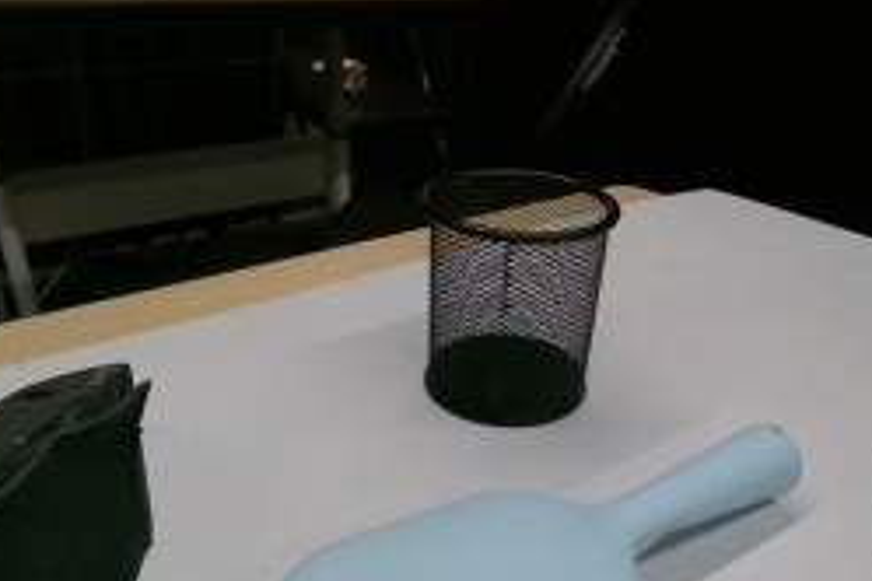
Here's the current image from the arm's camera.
The overall length of the cup at (485, 362) works out to 129 mm.
A grasp on the cup at (485, 362) requires a jaw opening of about 74 mm.
The range from the camera to the brush handle is 299 mm.
